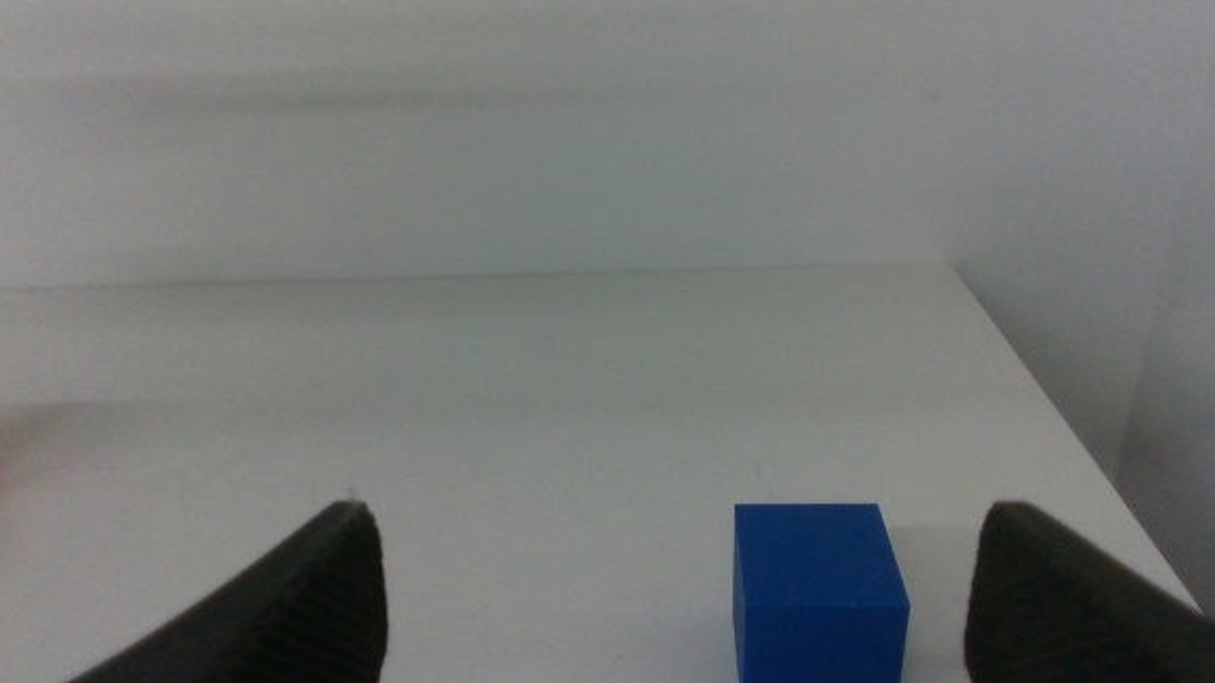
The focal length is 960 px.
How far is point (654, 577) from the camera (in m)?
0.383
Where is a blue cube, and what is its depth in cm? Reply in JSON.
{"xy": [823, 605], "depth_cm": 29.3}
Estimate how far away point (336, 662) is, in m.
0.102
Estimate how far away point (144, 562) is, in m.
0.402
